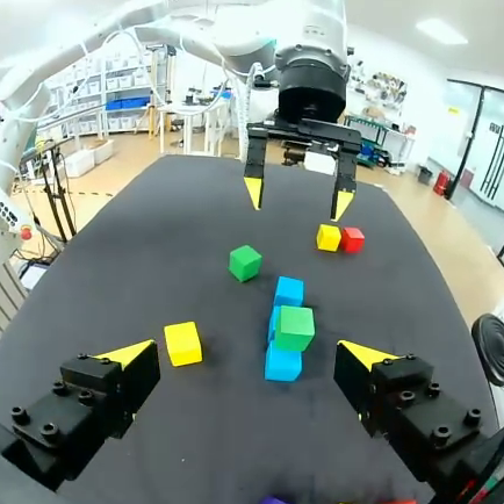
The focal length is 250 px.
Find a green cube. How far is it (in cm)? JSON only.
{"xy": [244, 266], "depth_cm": 30.0}
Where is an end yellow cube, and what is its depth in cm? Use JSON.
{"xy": [330, 237], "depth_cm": 37.7}
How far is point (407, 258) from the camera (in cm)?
40.7
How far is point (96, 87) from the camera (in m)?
3.03
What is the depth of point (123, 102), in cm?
328.6
